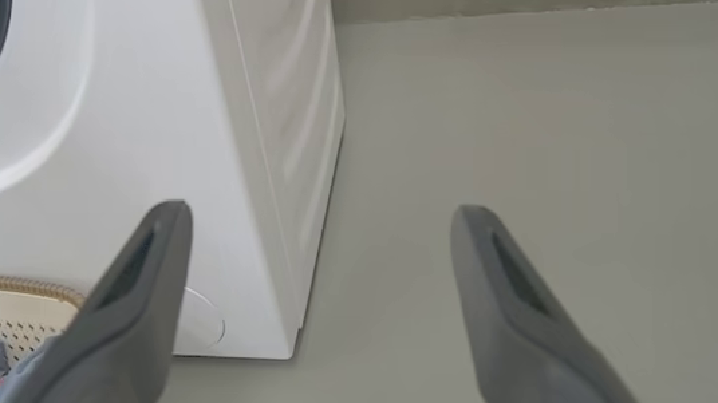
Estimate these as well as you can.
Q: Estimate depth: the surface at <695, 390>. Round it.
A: ~57 centimetres
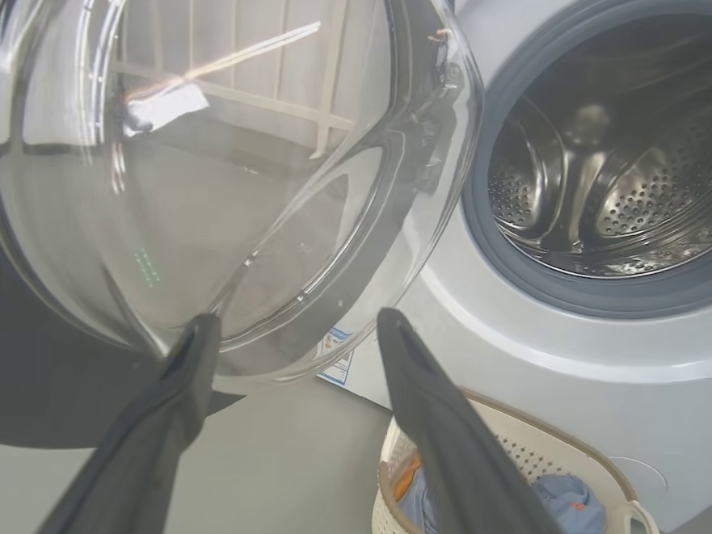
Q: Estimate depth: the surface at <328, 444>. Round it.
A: ~60 centimetres
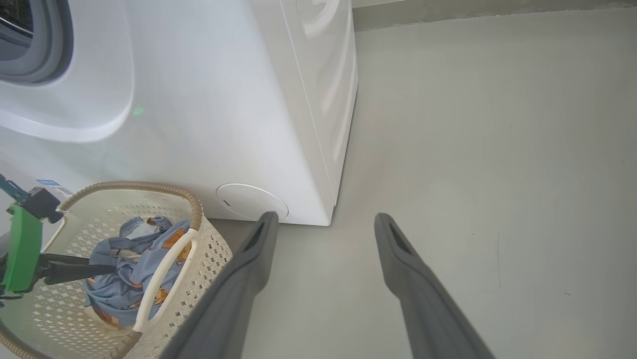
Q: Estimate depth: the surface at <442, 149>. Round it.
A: ~44 centimetres
